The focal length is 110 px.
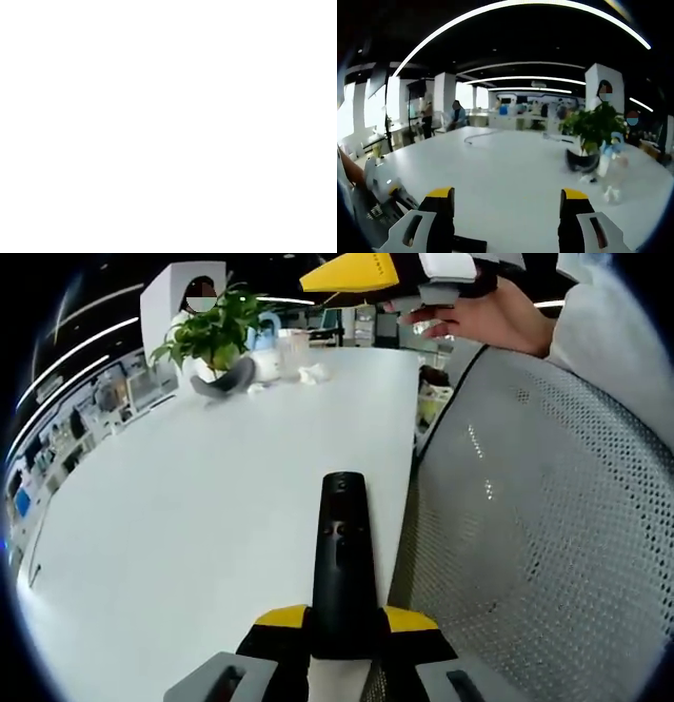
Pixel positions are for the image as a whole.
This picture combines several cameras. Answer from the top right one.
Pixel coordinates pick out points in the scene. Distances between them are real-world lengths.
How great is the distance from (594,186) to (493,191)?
37.5cm

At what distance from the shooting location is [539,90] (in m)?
4.880

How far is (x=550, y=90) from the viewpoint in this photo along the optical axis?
15.710 feet

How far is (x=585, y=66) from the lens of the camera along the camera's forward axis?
220.8cm

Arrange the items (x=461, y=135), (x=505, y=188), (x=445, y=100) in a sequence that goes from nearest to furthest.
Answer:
(x=505, y=188) < (x=461, y=135) < (x=445, y=100)

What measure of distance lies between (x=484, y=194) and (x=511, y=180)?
0.117 meters

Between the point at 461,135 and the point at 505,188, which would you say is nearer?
the point at 505,188

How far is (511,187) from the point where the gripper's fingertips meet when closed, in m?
0.246

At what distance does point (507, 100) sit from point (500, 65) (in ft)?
6.288

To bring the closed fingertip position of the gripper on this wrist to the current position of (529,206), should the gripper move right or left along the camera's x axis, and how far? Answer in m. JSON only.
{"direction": "right", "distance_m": 0.053}

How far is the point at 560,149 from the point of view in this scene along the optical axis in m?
0.670

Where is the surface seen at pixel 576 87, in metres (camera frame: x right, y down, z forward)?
(3.486, -2.411, 4.363)

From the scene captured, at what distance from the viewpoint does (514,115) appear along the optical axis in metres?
3.248

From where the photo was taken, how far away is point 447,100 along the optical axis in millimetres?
3463

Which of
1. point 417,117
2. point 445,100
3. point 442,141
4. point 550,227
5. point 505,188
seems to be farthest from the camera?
point 445,100

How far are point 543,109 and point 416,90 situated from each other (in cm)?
324.2

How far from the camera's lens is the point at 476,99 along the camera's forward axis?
508.8cm

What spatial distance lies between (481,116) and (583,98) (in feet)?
16.323

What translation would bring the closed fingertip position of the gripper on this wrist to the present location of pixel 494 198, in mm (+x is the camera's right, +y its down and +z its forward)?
(-47, 129, 164)

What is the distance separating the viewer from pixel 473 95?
198.99 inches

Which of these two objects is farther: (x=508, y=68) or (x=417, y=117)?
(x=508, y=68)

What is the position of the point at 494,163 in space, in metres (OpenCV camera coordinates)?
(-0.053, 0.127, 0.502)

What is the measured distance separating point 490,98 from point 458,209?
17.856 feet

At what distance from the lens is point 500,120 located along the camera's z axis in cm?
291.4

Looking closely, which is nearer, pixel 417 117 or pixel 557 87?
pixel 417 117

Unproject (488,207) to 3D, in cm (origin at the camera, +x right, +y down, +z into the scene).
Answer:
(-5.0, 19.4, 25.7)

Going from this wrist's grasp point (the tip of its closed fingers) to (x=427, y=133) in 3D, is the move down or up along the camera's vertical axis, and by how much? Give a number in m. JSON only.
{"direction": "up", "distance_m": 0.126}
